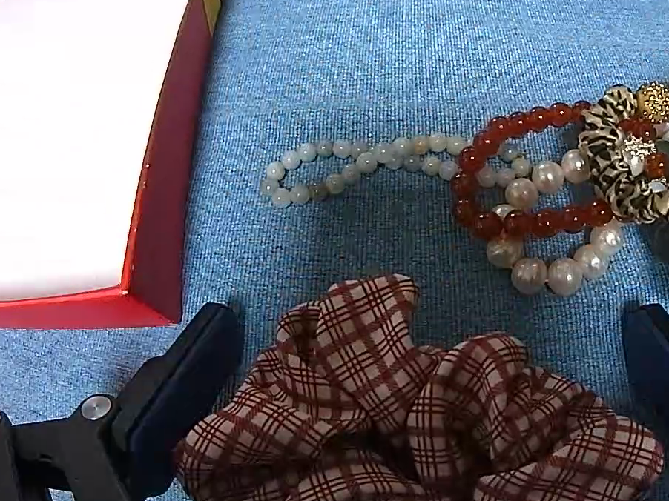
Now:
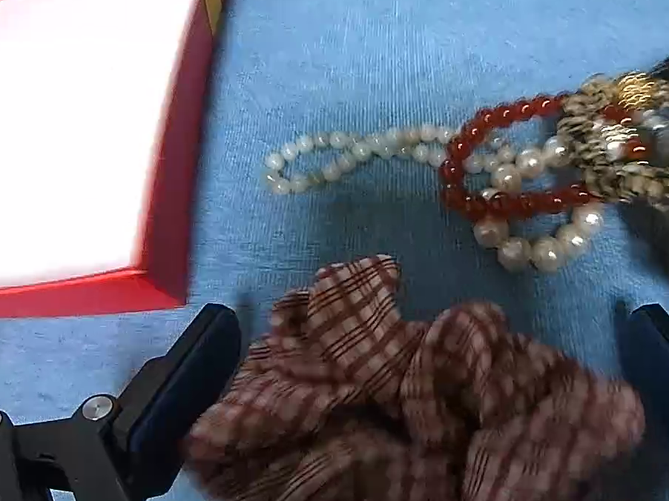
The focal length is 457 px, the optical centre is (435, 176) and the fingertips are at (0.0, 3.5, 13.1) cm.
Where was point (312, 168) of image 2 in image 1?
[314, 178]
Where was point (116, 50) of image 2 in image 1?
[108, 46]
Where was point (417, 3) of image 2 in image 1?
[424, 4]
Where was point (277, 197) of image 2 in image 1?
[277, 209]
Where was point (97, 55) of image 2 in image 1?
[88, 51]
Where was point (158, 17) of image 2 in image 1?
[153, 13]
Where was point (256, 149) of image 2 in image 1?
[255, 157]
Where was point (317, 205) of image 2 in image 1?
[319, 218]
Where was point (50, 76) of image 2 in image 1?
[38, 73]
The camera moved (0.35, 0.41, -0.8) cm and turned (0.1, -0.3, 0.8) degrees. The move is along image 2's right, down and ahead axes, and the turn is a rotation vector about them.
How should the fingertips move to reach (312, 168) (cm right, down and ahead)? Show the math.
Same point in image 1: (314, 178)
Lens distortion: too large to triangulate
Depth by eye ≈ 14.4 cm
Right of the camera = (x - centre x) · depth / focal length = (312 - 435) · 14.4 / 457 = -3.9 cm
Down from the camera = (y - centre y) · depth / focal length = (168 - 176) · 14.4 / 457 = -0.3 cm
From the fingertips = (right, down, depth) - fingertips = (-3.9, -0.3, 14.4) - (0.0, 3.5, 13.1) = (-3.9, -3.8, 1.3) cm
Between the fingers? no
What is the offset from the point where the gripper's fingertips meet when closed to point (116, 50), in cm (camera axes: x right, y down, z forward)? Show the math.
Same point in image 1: (108, 46)
Lens distortion: too large to triangulate
Depth by eye ≈ 17.3 cm
Right of the camera ≈ -15.2 cm
Down from the camera ≈ -6.0 cm
From the fingertips = (right, down, depth) - fingertips = (-15.2, -6.0, 17.3) - (0.0, 3.5, 13.1) = (-15.2, -9.5, 4.2) cm
Between the fingers? no
